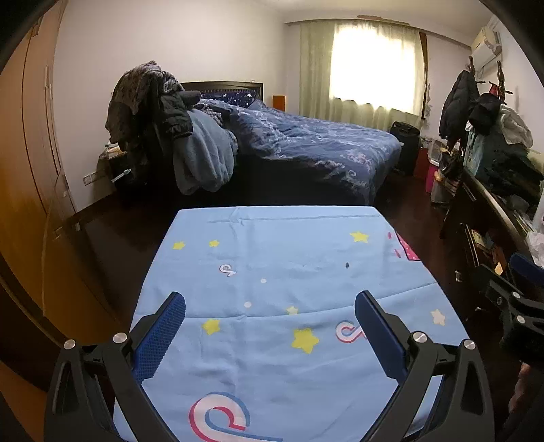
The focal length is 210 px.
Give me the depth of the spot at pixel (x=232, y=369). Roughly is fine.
9 inches
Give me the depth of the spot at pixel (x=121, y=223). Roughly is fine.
56 inches
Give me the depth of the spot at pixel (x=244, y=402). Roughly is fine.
7 inches
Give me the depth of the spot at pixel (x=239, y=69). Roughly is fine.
87 inches
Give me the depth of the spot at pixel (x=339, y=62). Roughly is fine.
92 inches
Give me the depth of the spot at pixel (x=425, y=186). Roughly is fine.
86 inches
